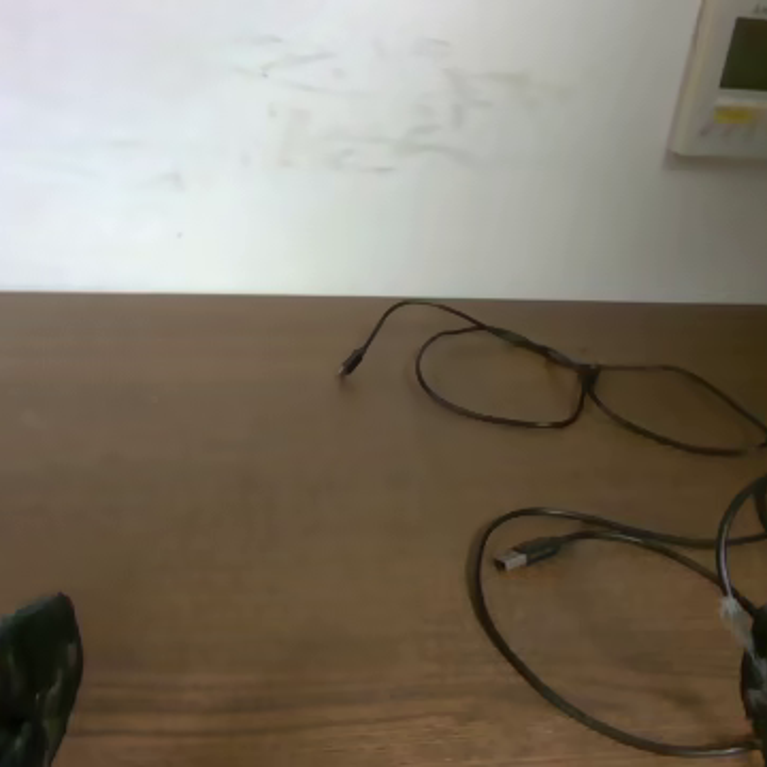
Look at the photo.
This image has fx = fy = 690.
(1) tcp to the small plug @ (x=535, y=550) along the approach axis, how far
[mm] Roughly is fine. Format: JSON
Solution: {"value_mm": 213}
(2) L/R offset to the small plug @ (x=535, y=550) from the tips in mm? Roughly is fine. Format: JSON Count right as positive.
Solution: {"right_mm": 58}
